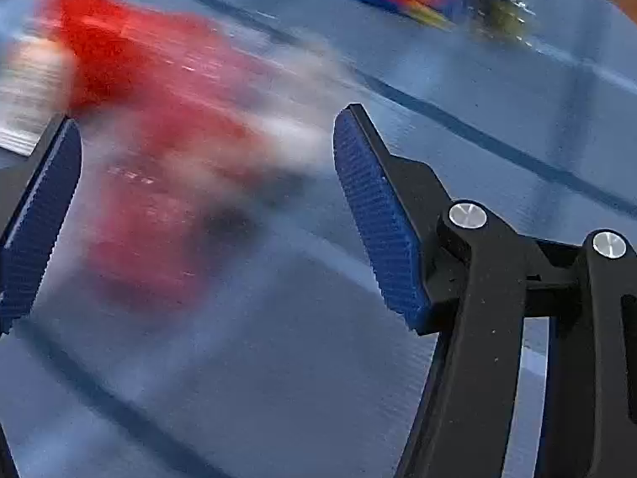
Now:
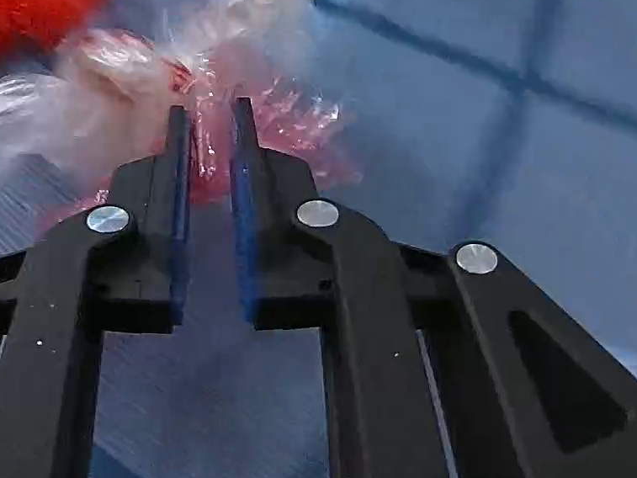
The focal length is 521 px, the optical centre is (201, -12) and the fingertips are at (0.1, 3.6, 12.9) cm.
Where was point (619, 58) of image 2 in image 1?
[628, 159]
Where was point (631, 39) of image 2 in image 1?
out of view
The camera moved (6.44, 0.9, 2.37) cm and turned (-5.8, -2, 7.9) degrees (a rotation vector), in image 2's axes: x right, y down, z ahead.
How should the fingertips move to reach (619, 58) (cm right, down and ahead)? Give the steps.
Match in image 1: (628, 159)
Lens distortion: too large to triangulate
Depth: about 18.6 cm
Right of the camera: about 19.8 cm
Down from the camera: about 3.3 cm
From the fingertips = (right, down, depth) - fingertips = (19.8, 3.3, 18.6) - (0.1, 3.6, 12.9) = (19.7, -0.3, 5.7) cm
Between the fingers? no
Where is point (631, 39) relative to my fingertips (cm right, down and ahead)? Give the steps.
Match in image 1: out of view, so can't triangulate
Depth: about 19.2 cm
Right of the camera: about 21.4 cm
Down from the camera: about 2.5 cm
From the fingertips = (right, down, depth) - fingertips = (21.4, 2.5, 19.2) - (0.1, 3.6, 12.9) = (21.3, -1.1, 6.3) cm
Between the fingers? no
